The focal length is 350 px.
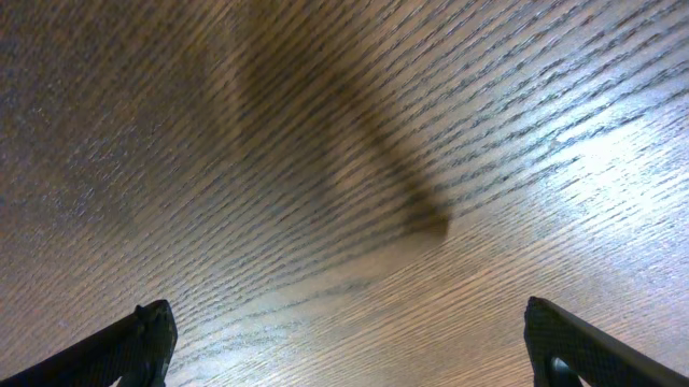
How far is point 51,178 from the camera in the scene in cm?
11.1

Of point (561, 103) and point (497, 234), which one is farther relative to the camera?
point (497, 234)

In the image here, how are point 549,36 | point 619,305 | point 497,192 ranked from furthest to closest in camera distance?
point 619,305, point 497,192, point 549,36

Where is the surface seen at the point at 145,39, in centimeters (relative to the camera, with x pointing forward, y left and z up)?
(8.8, 5.0, 3.9)

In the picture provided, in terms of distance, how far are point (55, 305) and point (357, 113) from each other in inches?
5.78

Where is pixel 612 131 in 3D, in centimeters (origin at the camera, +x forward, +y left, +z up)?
(9.6, -7.5, 1.7)

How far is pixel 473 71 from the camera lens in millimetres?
89

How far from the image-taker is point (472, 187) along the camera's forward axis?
10.6 centimetres

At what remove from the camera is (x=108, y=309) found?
0.141 metres

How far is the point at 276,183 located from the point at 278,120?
0.020 m

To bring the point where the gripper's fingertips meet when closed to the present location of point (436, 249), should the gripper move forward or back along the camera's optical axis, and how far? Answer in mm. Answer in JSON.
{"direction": "forward", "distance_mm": 23}

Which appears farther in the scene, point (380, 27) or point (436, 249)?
point (436, 249)

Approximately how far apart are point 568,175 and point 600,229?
0.083 feet

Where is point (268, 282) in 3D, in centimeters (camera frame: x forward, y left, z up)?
(12.9, 2.7, -3.3)

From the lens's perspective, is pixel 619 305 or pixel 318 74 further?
pixel 619 305

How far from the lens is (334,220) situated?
0.114 metres

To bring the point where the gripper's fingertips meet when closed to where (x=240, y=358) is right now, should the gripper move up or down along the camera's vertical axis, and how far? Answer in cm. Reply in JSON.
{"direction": "down", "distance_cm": 3.9}

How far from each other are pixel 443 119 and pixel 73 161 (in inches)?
4.40

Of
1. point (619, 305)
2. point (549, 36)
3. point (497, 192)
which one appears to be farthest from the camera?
point (619, 305)

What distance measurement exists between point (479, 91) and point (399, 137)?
0.024 metres

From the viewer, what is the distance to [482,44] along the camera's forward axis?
86 millimetres

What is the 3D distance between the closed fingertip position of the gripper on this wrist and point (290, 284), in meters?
0.039

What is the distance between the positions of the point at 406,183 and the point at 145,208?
0.085 m

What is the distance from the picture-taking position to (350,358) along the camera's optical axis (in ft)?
0.491

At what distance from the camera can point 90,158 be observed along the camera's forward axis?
0.106 meters

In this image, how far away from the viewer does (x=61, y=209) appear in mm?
117

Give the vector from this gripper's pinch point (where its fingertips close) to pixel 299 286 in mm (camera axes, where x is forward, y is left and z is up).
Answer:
(35, 15, 0)
